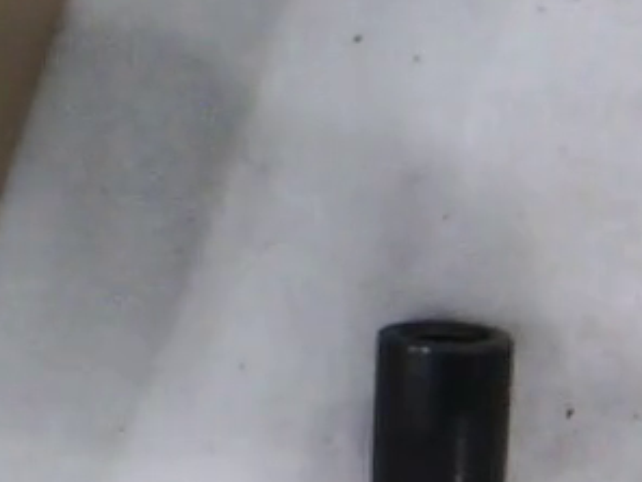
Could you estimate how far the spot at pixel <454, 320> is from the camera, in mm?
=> approx. 147 mm
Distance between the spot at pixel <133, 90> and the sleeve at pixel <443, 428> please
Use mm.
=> approx. 61 mm
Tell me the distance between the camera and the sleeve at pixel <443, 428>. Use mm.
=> approx. 135 mm
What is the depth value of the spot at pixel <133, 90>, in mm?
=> approx. 144 mm
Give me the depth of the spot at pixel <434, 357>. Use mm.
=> approx. 133 mm
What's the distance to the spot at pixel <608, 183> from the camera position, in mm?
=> approx. 143 mm
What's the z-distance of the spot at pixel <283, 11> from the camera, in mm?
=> approx. 142 mm
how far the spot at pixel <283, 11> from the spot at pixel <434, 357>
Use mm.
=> approx. 49 mm
